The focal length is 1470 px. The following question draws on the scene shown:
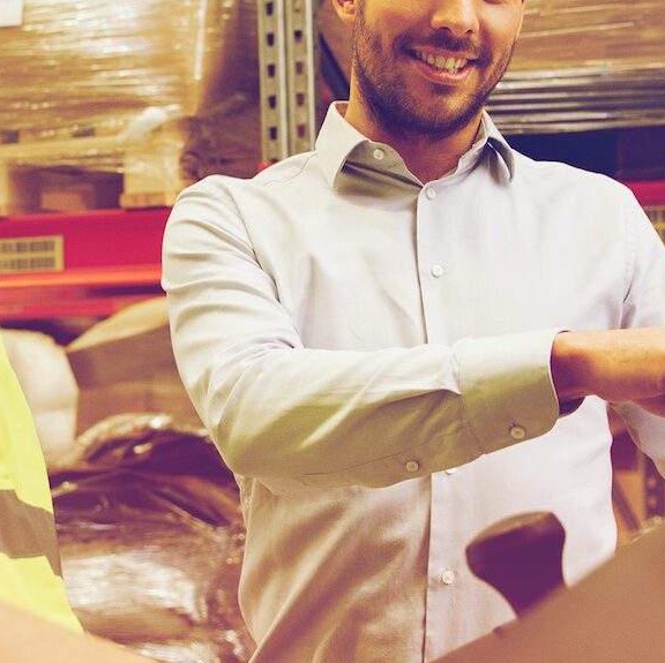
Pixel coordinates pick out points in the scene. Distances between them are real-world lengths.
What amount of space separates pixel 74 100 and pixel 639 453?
3.50ft

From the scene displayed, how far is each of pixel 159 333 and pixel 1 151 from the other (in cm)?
41

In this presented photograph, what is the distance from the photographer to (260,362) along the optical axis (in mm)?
1613

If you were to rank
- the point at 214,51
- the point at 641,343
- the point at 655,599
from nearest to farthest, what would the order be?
the point at 655,599, the point at 641,343, the point at 214,51

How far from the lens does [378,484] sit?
158cm

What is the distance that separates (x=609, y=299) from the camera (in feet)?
6.31

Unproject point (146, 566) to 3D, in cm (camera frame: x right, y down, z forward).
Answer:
(-29, 37, 235)

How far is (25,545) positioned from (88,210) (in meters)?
1.60

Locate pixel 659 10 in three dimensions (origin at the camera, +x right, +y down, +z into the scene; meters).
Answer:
(0.48, -0.47, 2.17)

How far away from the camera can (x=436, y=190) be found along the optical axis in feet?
6.42

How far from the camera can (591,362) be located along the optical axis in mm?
1259

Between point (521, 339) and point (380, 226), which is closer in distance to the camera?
point (521, 339)

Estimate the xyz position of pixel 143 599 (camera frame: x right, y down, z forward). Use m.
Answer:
(-0.29, 0.41, 2.31)

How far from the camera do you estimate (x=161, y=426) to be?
2.44m

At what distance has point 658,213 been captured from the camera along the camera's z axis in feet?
7.72

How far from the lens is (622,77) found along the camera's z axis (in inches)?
86.6

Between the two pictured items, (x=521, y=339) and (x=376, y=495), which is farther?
(x=376, y=495)

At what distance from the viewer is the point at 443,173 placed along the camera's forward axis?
199 centimetres

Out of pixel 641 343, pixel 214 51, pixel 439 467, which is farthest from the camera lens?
pixel 214 51

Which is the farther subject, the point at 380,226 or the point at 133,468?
the point at 133,468

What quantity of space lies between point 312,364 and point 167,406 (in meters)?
1.01

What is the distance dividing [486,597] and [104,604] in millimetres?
723

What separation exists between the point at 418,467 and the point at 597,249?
568mm
